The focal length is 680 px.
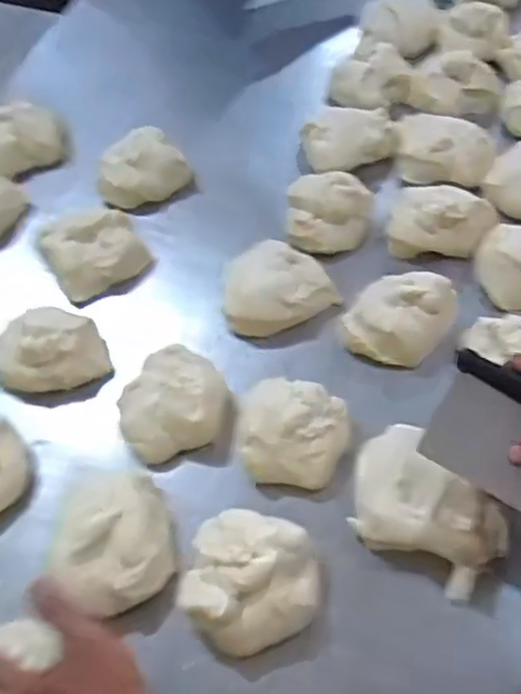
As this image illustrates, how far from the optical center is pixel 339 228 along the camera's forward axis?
0.760 metres

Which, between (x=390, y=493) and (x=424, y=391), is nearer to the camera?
(x=390, y=493)

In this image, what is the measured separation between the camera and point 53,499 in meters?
0.665

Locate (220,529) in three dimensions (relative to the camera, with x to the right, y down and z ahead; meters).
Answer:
(-0.033, 0.156, 0.582)

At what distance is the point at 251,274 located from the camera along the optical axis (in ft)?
2.341

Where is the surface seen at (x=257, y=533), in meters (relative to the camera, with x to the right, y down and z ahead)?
(-0.002, 0.155, 0.564)

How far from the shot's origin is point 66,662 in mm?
486

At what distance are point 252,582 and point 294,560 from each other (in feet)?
0.131

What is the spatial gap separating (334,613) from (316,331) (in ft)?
0.916

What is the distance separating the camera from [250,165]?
91.9 centimetres

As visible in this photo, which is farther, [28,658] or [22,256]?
[22,256]

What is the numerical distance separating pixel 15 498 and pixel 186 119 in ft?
1.741

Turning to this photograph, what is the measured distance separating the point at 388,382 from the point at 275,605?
0.252m

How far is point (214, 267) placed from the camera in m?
0.822

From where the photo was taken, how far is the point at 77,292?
0.771m

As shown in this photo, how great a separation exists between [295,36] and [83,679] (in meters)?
0.931

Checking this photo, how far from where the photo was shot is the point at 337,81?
0.888m

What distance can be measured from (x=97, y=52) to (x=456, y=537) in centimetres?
92.2

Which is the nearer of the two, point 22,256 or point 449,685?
point 449,685

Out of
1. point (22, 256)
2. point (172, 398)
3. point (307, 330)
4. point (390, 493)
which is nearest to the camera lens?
point (390, 493)

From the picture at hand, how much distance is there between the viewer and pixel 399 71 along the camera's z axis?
889mm

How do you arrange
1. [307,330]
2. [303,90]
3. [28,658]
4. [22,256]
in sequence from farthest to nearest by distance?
[303,90] → [22,256] → [307,330] → [28,658]

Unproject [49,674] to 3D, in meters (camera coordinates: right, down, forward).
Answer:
(-0.144, 0.226, 0.481)
